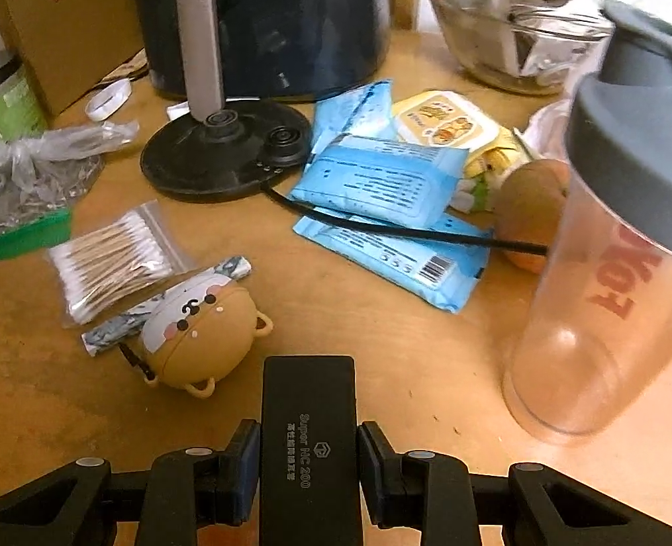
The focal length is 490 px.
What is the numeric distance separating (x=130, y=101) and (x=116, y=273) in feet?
1.08

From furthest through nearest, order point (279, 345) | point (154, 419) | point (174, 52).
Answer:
point (174, 52)
point (279, 345)
point (154, 419)

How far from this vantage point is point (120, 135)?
39.3cm

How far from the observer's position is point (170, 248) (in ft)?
1.10

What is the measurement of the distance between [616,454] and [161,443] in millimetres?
260

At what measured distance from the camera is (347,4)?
43.1cm

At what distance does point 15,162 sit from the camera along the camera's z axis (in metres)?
0.38

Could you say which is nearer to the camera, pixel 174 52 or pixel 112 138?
pixel 112 138

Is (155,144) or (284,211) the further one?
(155,144)

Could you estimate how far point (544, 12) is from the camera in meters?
0.39

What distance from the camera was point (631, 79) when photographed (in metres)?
0.13

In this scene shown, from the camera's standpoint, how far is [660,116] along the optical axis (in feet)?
0.41

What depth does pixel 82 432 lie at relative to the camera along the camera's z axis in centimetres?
25.6

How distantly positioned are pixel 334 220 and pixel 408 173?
0.202ft

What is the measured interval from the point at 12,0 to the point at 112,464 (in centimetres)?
48.4

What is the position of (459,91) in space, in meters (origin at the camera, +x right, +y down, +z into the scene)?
(0.139, -0.206, 0.522)

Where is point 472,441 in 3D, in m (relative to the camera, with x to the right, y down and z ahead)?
(0.075, 0.090, 0.251)

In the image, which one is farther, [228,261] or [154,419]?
[228,261]

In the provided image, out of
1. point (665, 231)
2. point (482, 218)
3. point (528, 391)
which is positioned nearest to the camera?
point (665, 231)

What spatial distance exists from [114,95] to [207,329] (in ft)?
1.39

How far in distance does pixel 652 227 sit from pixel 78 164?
17.83 inches

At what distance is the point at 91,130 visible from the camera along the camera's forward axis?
1.253 feet

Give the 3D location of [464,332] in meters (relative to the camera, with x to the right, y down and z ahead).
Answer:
(0.079, 0.036, 0.298)
